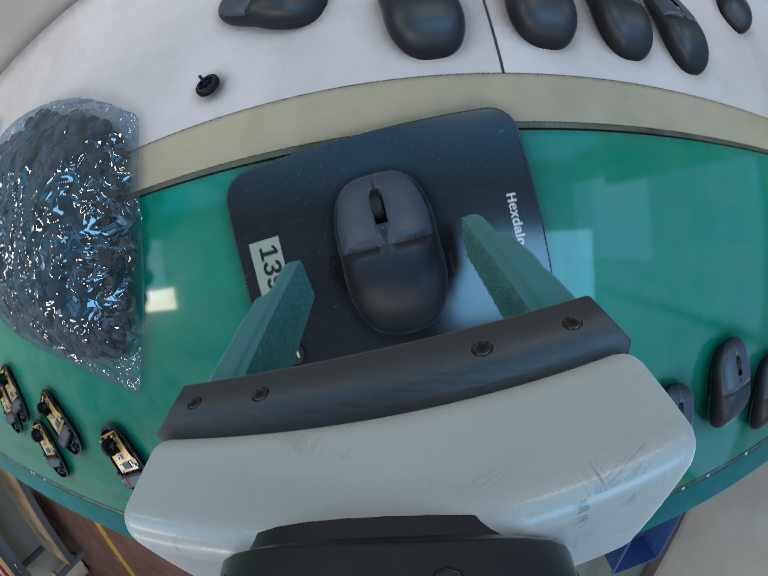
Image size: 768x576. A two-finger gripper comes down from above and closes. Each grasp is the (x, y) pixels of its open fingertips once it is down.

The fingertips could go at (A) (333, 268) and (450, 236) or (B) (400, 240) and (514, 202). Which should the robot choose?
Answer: A

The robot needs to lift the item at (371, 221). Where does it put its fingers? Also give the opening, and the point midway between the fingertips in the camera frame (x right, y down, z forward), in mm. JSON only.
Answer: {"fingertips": [[329, 268], [455, 238]], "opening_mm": 84, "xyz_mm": [5, -22, 221]}

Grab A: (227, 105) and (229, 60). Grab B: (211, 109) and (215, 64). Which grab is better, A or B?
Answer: B

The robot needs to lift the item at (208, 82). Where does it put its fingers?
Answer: [[195, 107], [226, 66]]

